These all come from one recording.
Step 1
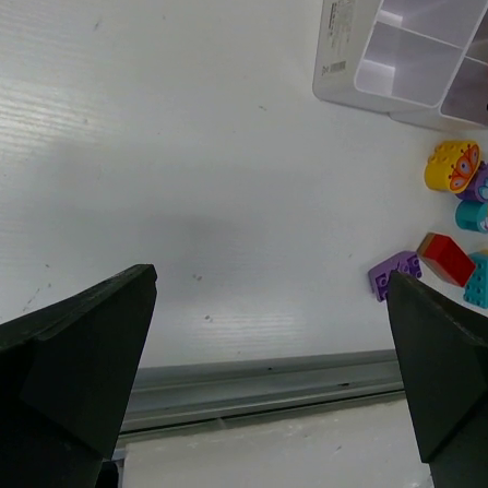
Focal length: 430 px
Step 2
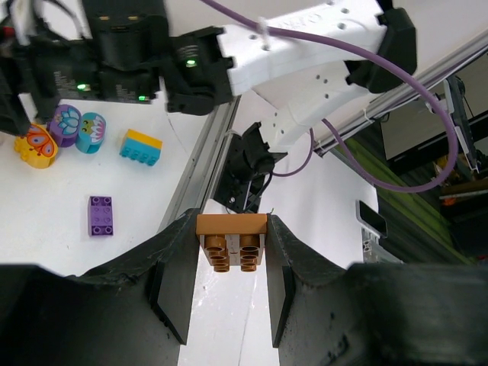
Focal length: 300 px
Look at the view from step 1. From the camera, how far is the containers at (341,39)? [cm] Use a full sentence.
The distance from the camera to the containers at (341,39) is 35.8 cm.

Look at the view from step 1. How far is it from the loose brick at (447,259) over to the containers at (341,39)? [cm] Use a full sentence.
The segment joining the loose brick at (447,259) and the containers at (341,39) has a length of 26.4 cm.

